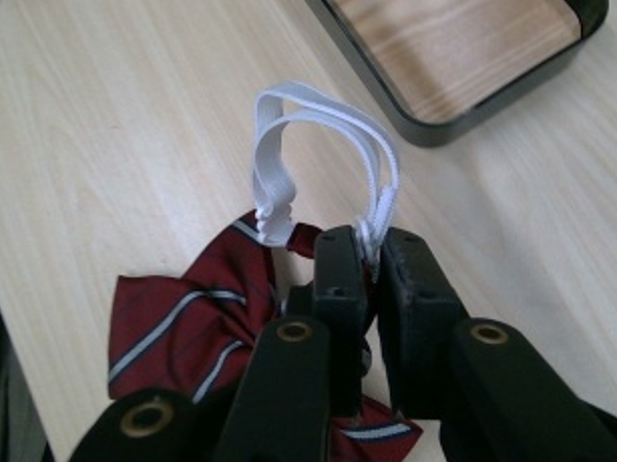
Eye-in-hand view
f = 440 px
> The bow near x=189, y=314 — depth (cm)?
Somewhere near 20.5 cm.
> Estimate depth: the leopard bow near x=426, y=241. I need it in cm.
No leopard bow in view, so I can't say.
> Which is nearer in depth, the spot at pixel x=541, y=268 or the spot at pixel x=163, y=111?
Going with the spot at pixel x=541, y=268.
